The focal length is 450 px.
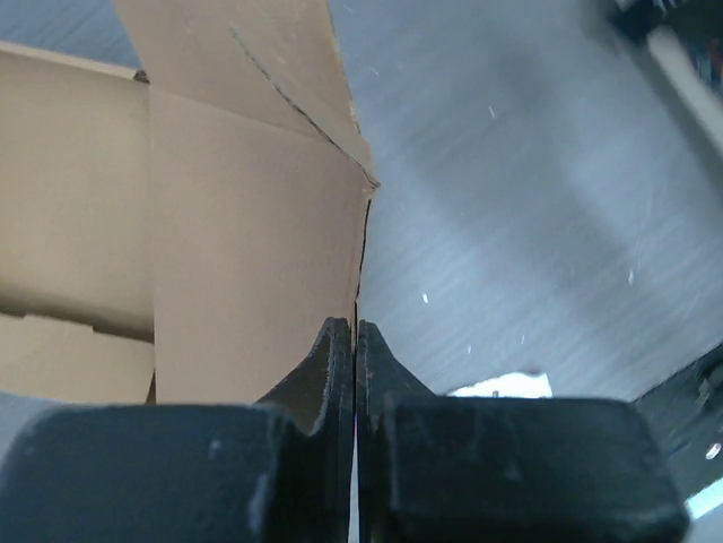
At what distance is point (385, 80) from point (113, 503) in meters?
0.402

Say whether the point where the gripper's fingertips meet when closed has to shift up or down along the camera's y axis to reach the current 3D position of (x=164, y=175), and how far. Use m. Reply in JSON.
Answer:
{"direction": "up", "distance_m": 0.091}

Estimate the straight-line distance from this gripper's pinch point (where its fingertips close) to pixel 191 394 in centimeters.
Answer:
25.5

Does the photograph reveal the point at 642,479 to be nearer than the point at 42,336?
Yes

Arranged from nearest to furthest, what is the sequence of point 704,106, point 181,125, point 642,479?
point 642,479, point 181,125, point 704,106

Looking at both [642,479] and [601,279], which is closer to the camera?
[642,479]

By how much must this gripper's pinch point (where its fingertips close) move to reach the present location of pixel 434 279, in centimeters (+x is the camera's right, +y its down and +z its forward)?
(6.8, -1.3, 25.1)

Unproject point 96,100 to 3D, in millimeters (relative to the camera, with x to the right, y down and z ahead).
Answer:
(-196, -128, 323)

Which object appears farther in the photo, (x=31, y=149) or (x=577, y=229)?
(x=577, y=229)

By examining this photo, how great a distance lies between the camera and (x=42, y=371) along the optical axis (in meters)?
0.333

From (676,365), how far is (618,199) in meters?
0.162

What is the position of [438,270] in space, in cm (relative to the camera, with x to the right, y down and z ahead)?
(6.8, -0.3, 39.9)

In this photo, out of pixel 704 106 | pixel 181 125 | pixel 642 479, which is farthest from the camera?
pixel 704 106

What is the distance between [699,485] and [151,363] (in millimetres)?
503

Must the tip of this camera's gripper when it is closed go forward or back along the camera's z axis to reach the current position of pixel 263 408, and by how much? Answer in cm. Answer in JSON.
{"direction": "back", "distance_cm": 11.5}

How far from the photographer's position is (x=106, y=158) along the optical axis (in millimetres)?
332

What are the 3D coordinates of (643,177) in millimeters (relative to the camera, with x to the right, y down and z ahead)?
(248, -86, 388)

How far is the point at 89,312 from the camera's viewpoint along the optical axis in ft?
1.174

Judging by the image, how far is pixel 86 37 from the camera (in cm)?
38.5

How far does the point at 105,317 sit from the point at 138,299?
0.032 m

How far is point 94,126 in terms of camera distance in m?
0.327

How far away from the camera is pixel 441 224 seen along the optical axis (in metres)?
0.396

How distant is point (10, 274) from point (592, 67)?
51.3cm

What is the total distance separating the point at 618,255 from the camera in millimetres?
395

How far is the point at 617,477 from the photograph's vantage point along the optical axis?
31mm

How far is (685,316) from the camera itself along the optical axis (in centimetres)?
39.8

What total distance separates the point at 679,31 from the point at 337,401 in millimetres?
411
